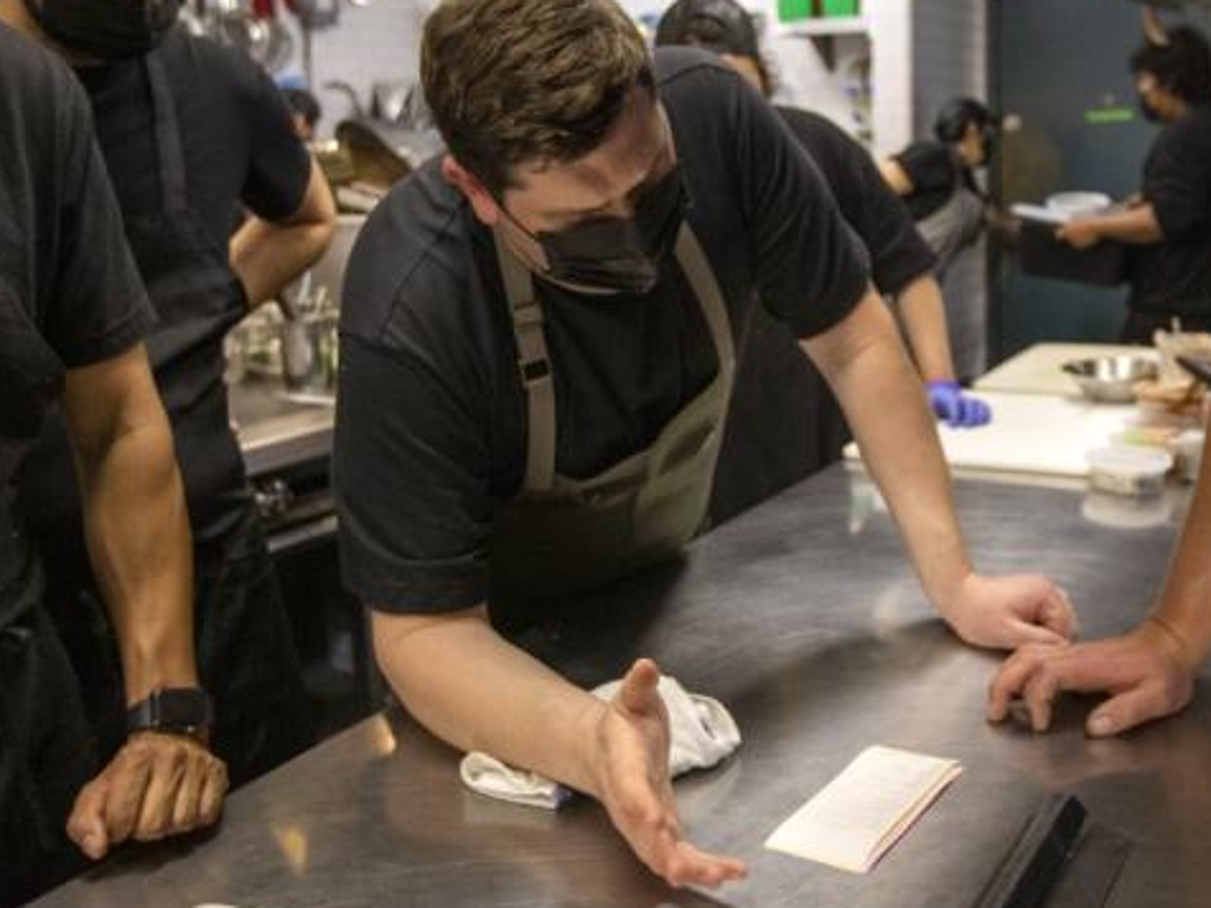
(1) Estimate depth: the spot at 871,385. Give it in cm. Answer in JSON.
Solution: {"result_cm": 124.3}
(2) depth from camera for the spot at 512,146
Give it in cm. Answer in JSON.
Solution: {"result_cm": 91.7}
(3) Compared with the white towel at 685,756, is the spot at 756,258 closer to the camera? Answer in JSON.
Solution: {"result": false}
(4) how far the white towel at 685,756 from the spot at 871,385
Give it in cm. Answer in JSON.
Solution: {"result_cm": 41.5}
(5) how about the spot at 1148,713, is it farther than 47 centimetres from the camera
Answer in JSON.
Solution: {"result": true}
